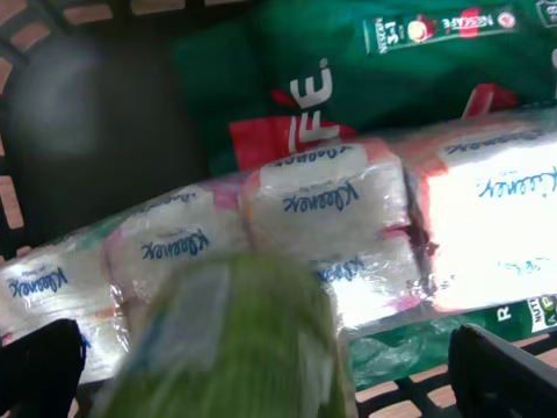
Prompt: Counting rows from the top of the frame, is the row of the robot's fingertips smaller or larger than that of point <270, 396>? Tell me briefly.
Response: The row number is smaller for the robot's fingertips.

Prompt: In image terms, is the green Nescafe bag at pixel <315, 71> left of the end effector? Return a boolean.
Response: False

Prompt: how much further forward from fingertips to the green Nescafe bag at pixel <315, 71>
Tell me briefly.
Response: The green Nescafe bag at pixel <315, 71>: 10.1 centimeters.

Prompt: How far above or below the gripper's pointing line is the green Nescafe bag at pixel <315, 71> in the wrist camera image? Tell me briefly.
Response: 5.4 centimeters up relative to the gripper axis.

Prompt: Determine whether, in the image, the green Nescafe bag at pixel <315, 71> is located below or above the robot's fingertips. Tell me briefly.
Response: In the image, the green Nescafe bag at pixel <315, 71> is above the robot's fingertips.

